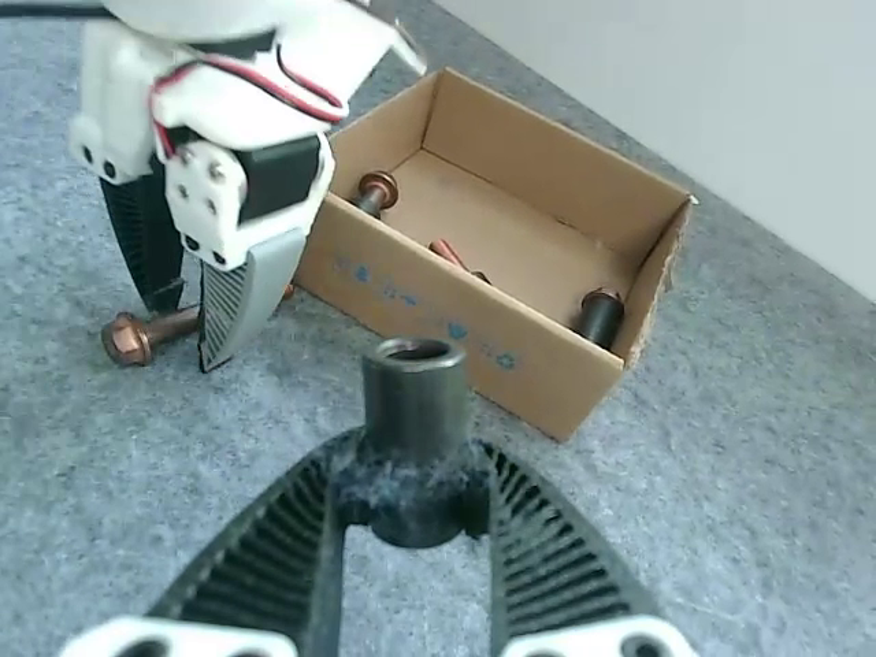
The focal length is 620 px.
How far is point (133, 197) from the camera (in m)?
0.20
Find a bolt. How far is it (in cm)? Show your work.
Location: (378, 188)
Edges: (358, 183), (395, 202)
Span in the image = √((395 − 358)² + (202 − 183)²) = 42 px
Real span ≈ 2.0 cm
Distance = focal length × real span / span in the image = 620 × 2.0 / 42 = 29.5 cm
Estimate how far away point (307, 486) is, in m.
0.10
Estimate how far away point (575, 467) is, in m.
0.25
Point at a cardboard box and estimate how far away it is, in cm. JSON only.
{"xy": [542, 211], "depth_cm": 36.2}
